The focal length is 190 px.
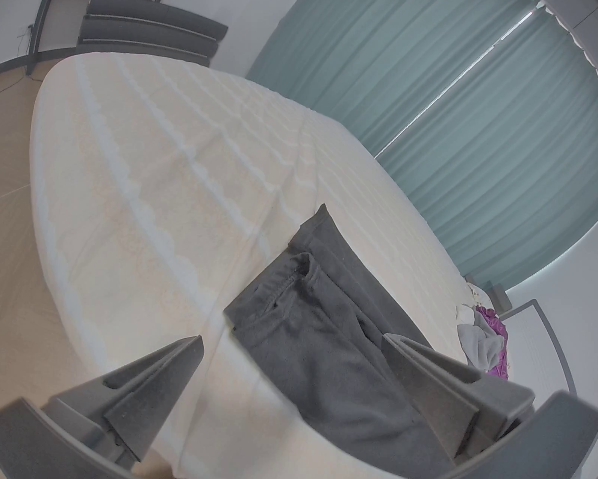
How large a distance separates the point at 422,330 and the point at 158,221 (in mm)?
420

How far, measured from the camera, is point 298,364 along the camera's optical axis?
134 millimetres

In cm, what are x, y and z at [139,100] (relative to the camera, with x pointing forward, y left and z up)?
(17.9, 21.2, 18.9)

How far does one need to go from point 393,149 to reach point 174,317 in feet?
5.816

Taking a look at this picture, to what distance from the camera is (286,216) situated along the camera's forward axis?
0.767 feet

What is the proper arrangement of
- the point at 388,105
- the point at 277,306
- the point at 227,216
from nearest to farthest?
the point at 277,306 < the point at 227,216 < the point at 388,105

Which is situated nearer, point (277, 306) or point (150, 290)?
point (150, 290)

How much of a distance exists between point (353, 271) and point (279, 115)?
1.493 feet

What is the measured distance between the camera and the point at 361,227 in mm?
362

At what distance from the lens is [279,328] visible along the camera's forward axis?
0.467ft

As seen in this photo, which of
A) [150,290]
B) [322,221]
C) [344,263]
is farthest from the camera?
[322,221]

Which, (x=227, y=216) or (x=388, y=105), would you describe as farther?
(x=388, y=105)

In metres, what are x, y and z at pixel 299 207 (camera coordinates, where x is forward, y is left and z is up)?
(0.261, -0.001, 0.043)

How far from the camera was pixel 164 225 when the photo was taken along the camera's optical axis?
0.433ft

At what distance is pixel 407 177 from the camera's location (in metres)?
1.454

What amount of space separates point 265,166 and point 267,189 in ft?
0.165

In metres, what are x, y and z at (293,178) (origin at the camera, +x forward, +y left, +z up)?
(0.297, 0.009, 0.095)

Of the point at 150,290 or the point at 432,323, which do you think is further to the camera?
the point at 432,323

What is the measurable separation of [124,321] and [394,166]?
1.784 metres

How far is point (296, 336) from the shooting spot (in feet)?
0.479

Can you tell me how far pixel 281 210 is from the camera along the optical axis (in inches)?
9.21

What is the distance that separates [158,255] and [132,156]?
109 mm

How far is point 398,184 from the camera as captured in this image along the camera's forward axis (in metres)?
1.508
